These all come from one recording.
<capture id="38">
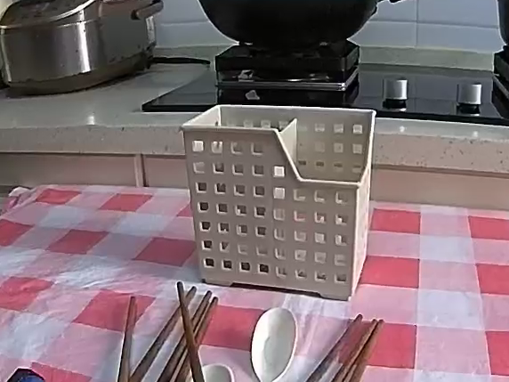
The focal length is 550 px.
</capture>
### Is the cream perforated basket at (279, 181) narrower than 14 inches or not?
Yes

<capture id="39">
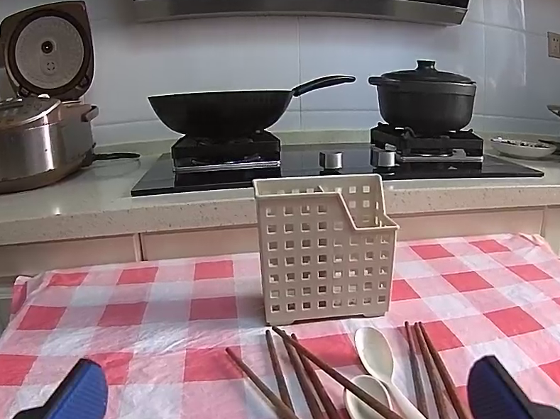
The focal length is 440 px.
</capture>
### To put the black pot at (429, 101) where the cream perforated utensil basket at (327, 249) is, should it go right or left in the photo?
left

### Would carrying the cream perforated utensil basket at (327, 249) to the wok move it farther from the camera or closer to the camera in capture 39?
farther

